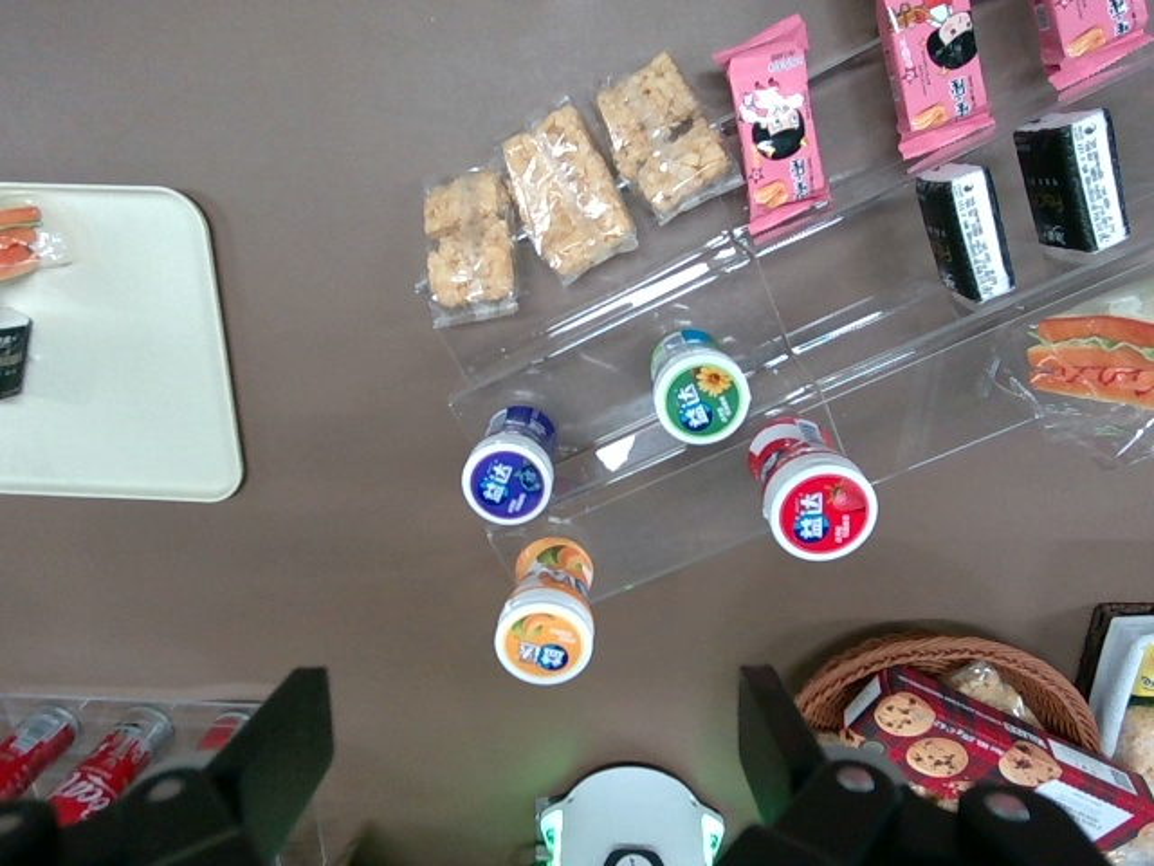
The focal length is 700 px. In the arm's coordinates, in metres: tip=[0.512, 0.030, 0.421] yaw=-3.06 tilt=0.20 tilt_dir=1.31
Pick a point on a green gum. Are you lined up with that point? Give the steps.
Green gum: at (698, 392)
Where the gripper would land: (610, 332)
Gap right in the picture ≈ 0.057 m
Gap up in the picture ≈ -0.007 m
Picture right, in the arm's axes = (cos(yaw), sin(yaw)) = (cos(-3.06), sin(-3.06)) = (-0.997, -0.082)
Picture up, in the arm's axes = (-sin(yaw), cos(yaw)) = (0.082, -0.997)
Move = gap right × picture right + gap up × picture up = 0.057 × (-0.997, -0.082) + (-0.007) × (0.082, -0.997) = (-0.057, 0.002) m
Goal = tip + move = (0.512, 0.030) + (-0.057, 0.002) = (0.455, 0.032) m
Distance to move = √((-0.057)² + 0.002²) = 0.057 m
Lined up (within 0.02 m)? 0.057 ≥ 0.02, so no
